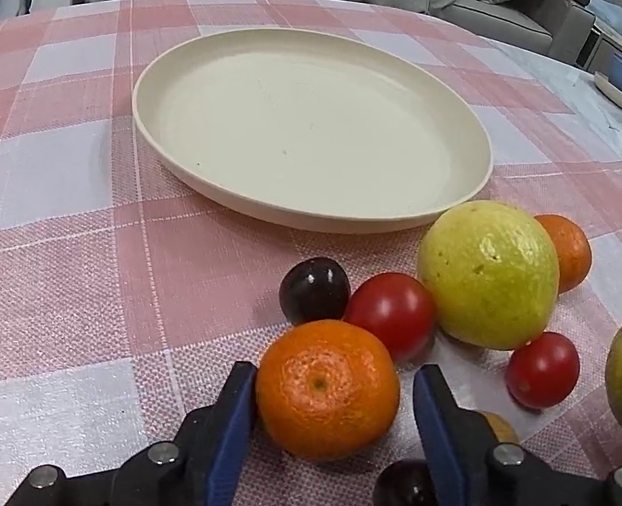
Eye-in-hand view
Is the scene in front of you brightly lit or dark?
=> Brightly lit
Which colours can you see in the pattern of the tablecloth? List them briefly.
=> Pink and white
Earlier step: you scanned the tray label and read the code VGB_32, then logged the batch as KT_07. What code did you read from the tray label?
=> The code read from the tray label was VGB_32.
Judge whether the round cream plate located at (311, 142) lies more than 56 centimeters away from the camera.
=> nope
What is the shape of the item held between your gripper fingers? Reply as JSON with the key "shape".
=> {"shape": "round"}
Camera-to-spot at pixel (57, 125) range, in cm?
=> 22.1 centimeters
